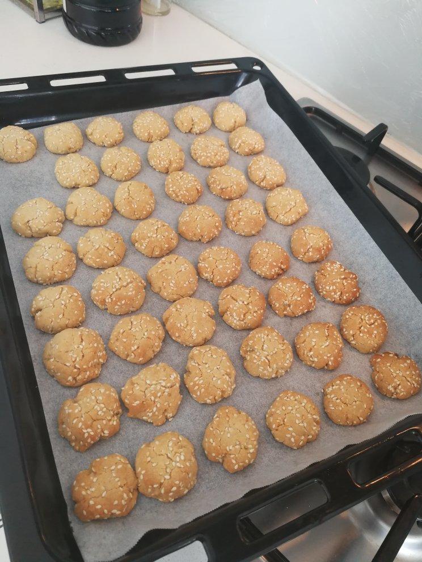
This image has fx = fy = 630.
**So is the golden brown cookie located at (90, 416) further from the camera than 20 cm, would you say? Write 1 for yes and 0 for no.**
1

**What's the camera's distance to the sesame seed cookie located at (166, 467)?**
47.6 cm

**From the camera's point of view, how much farther is pixel (90, 226) than pixel (190, 430)?**
10.4 cm

**Estimate how far from the lens pixel (307, 273) is.**
64.1 cm

**Distance from camera to pixel (174, 269): does it exceed 30 cm? Write 1 for yes and 0 for no.**
1

